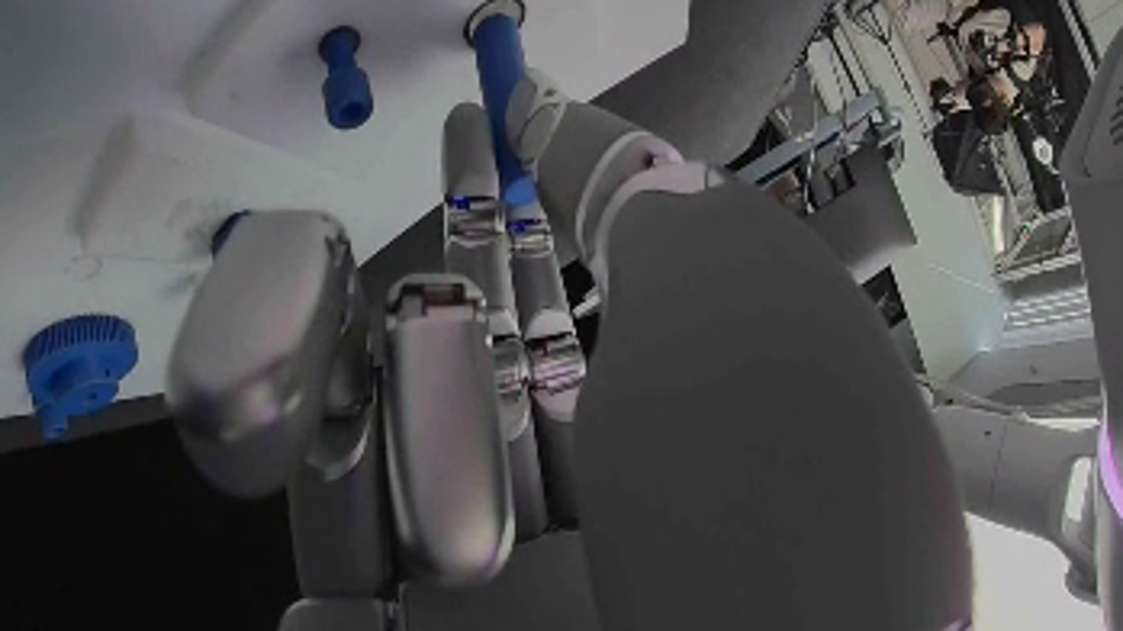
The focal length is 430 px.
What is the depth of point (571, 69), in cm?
19.6
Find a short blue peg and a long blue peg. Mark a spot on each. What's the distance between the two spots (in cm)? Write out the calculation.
Short blue peg: at (342, 72), depth ≈ 9.6 cm
Long blue peg: at (500, 78), depth ≈ 12.6 cm
Gap across the image ≈ 3.7 cm
Depth gap = 12.6 − 9.6 = 3.0 cm
Distance = √(gap across the image² + depth gap²) = √(3.7² + 3.0²) = 4.8 cm
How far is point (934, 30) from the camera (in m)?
2.206
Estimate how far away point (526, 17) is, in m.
0.143
